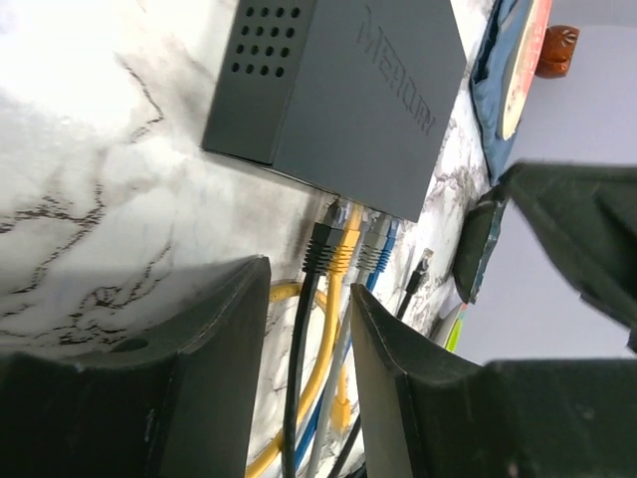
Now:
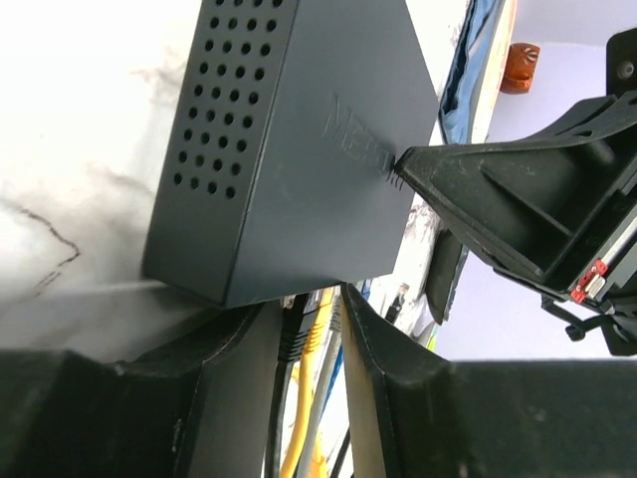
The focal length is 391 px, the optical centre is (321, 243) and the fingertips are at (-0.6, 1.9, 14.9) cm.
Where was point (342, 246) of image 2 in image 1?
[370, 166]
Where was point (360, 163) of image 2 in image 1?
[390, 87]
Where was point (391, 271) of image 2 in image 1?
[416, 221]
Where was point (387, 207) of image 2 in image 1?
[414, 149]
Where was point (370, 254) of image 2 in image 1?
[397, 194]
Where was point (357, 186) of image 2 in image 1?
[385, 111]
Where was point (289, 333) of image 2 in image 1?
[316, 244]
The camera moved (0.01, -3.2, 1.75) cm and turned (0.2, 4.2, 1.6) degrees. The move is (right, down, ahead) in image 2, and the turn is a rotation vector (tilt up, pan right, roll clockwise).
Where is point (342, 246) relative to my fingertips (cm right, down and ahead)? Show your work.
Match in image 1: (370, 166)
Lens distortion: small
Corrected for the turn = (370, 166) rotated by (-0.2, -4.2, -1.6) degrees = (339, 167)
Parallax in y = 167 − 246 = -79 px
Pixels from centre = 167 − 243 = -76 px
Depth = (focal length × move down − pixels from centre × move ahead) / parallax = (391 × (-3.2) − (-76) × 1.75) / (-79) = (-1251.2 − (-133)) / (-79) = -1118.2 / (-79) = 14.2 cm
Right of the camera = (x − centre x) × depth / focal length = (342 − 321) × 14.2 / 391 = 0.8 cm
Down from the camera = (y − centre y) × depth / focal length = (246 − 243) × 14.2 / 391 = 0.1 cm
From the fingertips = (right, down, depth) − fingertips = (0.8, 0.1, 14.2) − (-0.6, 1.9, 14.9) = (1.4, -1.8, -0.7) cm
Is that point where the fingertips would close? maybe
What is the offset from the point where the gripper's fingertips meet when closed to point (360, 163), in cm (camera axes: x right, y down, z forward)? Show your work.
Match in image 1: (390, 87)
Lens distortion: small
Corrected for the turn = (390, 87) rotated by (-0.2, -4.2, -1.6) degrees = (356, 89)
Parallax in y = 89 − 163 = -74 px
Pixels from centre = 89 − 243 = -154 px
Depth = (focal length × move down − pixels from centre × move ahead) / parallax = (391 × (-3.2) − (-154) × 1.75) / (-74) = (-1251.2 − (-269.5)) / (-74) = -981.7 / (-74) = 13.3 cm
Right of the camera = (x − centre x) × depth / focal length = (360 − 321) × 13.3 / 391 = 1.3 cm
Down from the camera = (y − centre y) × depth / focal length = (163 − 243) × 13.3 / 391 = -2.7 cm
From the fingertips = (right, down, depth) − fingertips = (1.3, -2.7, 13.3) − (-0.6, 1.9, 14.9) = (1.9, -4.6, -1.6) cm
Is that point where the fingertips would close? no
